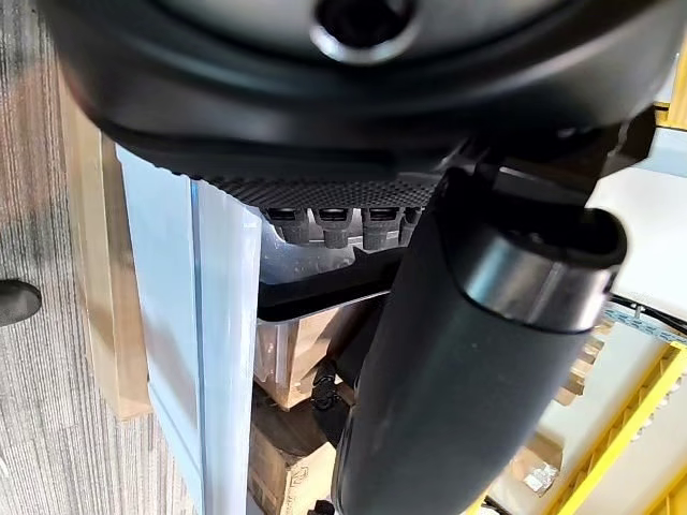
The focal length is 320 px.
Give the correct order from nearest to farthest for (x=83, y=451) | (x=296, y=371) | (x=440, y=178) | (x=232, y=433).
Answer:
(x=440, y=178), (x=232, y=433), (x=296, y=371), (x=83, y=451)

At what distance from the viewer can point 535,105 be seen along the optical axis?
44 millimetres

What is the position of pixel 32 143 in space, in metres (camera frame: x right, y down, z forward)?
(-0.427, -0.167, 0.424)

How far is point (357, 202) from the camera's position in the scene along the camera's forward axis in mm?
89

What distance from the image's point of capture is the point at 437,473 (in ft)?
0.257

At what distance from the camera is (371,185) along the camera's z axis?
2.91 inches

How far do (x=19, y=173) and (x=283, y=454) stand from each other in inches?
19.72

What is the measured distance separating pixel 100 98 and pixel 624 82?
0.239 feet

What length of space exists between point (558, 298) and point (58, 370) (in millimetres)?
740

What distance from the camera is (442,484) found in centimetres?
8.0

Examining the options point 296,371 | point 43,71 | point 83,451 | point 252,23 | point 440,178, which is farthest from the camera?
point 83,451

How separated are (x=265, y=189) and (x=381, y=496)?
88 mm

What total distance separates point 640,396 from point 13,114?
1569mm

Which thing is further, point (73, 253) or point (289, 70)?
point (73, 253)

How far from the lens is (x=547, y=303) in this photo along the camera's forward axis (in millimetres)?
50

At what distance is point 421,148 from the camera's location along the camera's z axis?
0.054 meters

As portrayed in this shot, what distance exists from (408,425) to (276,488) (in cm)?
36.8

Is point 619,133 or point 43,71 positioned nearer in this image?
point 619,133

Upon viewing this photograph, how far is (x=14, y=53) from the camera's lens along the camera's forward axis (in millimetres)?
391

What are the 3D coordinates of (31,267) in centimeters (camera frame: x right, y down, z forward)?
(-47.9, -0.4, 47.8)

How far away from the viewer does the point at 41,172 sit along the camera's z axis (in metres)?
0.439

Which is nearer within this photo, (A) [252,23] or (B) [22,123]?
(A) [252,23]

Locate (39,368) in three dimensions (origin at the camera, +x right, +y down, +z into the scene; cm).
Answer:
(-51.7, 15.9, 52.7)
